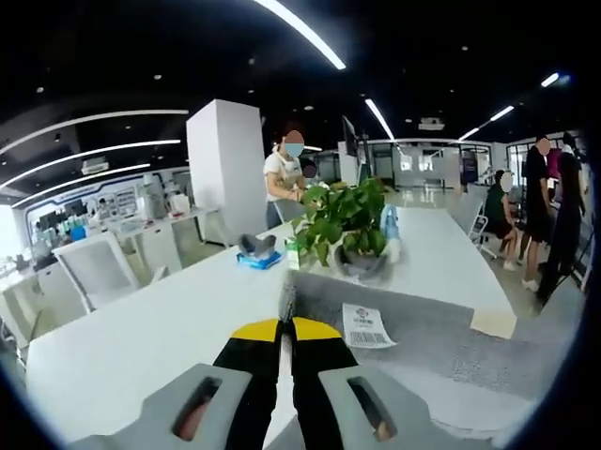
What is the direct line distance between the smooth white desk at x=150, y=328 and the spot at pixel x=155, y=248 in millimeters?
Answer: 2076
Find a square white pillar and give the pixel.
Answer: x=225, y=169
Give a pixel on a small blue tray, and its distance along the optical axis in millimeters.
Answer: x=258, y=263, 732 mm
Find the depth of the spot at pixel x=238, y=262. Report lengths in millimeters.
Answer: 812
